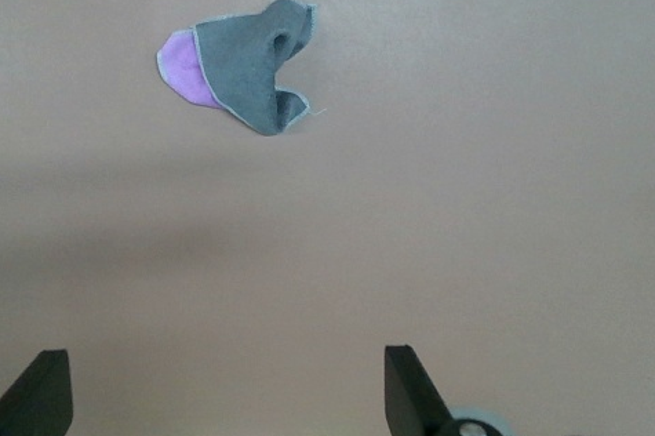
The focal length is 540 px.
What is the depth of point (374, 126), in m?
0.645
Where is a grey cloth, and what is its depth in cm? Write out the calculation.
Position in the image: (242, 48)
Edges: (251, 16), (285, 128)
Span in the image = sqrt((285 - 251)^2 + (128 - 16)^2) = 117 px
True span ≈ 13.7 cm
Distance = focal length * true span / span in the image = 540 * 13.7 / 117 = 63.2 cm
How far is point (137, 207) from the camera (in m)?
0.663
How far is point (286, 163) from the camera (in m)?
0.654
